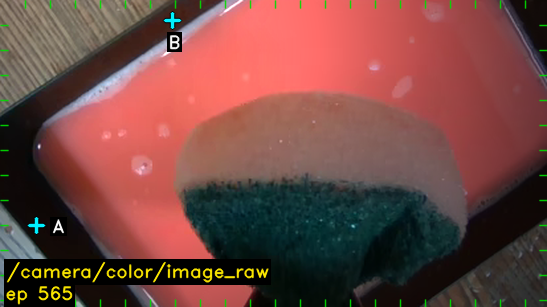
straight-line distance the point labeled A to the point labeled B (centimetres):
11
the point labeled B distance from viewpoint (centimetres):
20
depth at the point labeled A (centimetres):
20
